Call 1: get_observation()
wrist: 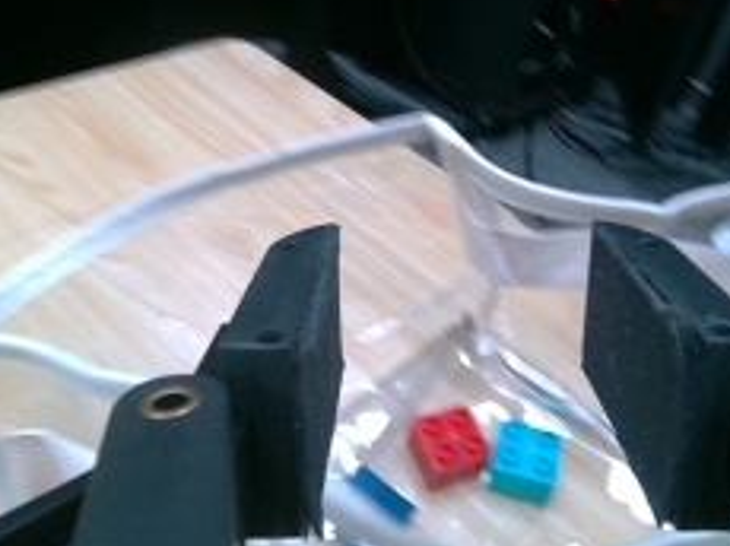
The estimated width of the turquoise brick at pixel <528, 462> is three centimetres.
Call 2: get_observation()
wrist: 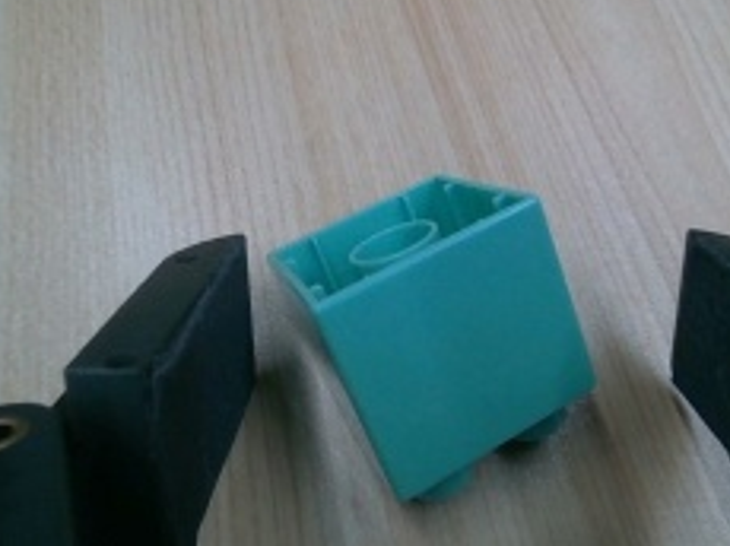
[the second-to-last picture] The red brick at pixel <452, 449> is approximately four centimetres in width.
